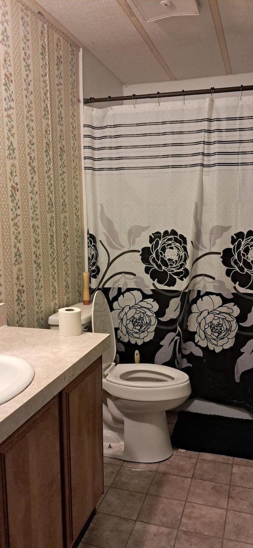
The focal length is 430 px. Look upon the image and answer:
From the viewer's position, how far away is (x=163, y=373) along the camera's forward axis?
2.39m

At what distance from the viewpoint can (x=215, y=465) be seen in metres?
2.20

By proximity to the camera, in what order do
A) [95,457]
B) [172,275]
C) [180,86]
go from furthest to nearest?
[180,86] > [172,275] > [95,457]

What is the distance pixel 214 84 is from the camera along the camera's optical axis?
287 centimetres

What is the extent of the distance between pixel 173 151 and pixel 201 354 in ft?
3.89

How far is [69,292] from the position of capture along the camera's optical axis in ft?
7.89

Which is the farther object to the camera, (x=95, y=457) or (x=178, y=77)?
(x=178, y=77)

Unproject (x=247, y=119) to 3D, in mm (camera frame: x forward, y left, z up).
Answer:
(2262, -637, 815)

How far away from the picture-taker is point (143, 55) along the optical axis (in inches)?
97.1

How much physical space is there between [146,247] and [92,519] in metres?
1.40

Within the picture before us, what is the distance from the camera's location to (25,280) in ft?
6.40

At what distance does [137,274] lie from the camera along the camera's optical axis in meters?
2.55

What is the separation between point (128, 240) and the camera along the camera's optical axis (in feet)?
8.31

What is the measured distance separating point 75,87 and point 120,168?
1.67ft

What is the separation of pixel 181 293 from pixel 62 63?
4.58 feet

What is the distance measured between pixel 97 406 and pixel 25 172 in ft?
3.48

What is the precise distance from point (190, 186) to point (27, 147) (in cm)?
92

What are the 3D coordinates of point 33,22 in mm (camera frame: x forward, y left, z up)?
(1939, 421, 1133)

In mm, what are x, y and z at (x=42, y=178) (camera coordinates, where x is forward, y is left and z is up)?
(2070, 404, 460)

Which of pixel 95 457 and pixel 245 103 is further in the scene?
pixel 245 103

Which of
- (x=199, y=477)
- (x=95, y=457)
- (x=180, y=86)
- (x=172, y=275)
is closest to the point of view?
(x=95, y=457)

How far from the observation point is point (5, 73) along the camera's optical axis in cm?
175
